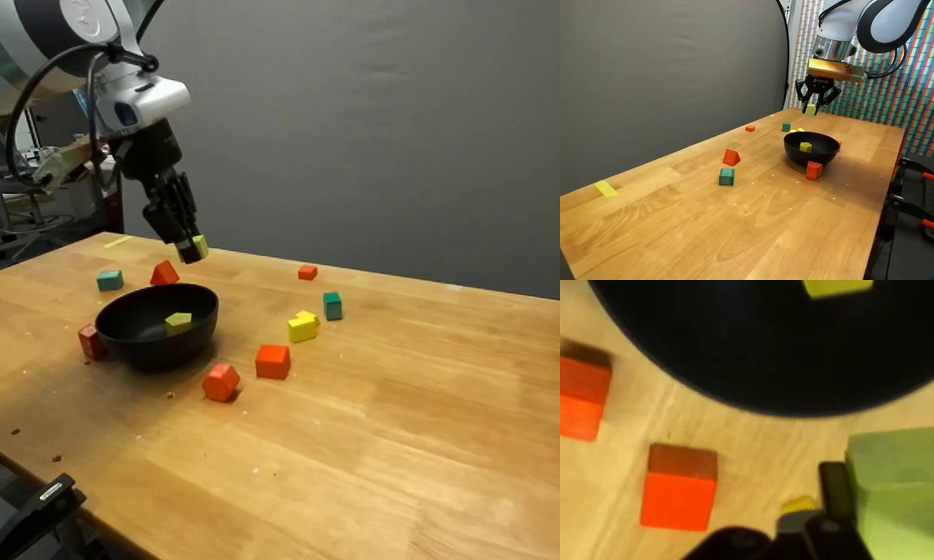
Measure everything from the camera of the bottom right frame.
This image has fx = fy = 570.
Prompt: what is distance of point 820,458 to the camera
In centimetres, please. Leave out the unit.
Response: 33.3

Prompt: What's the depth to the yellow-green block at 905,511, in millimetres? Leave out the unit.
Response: 141

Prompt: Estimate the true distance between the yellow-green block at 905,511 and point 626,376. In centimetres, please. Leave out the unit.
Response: 19.1

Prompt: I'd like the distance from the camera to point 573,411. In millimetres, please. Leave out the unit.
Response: 267

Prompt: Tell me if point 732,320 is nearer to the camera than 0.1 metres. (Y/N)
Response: N

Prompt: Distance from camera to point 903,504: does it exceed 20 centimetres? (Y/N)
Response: N

